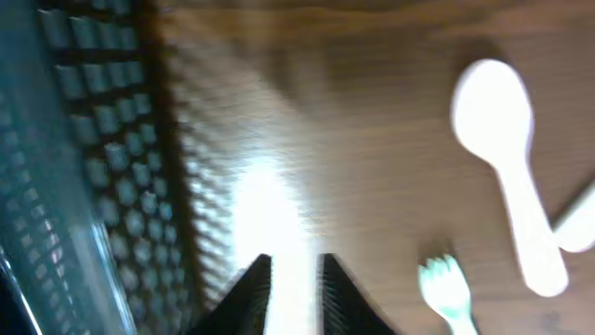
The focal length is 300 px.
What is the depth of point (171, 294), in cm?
13.5
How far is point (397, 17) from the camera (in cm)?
13.7
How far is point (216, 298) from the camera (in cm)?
18.8
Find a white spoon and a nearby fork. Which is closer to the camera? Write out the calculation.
White spoon: at (507, 159), depth: about 15.8 cm
Nearby fork: at (446, 288), depth: about 18.7 cm
Comparison: 15.8 < 18.7
Closer: white spoon
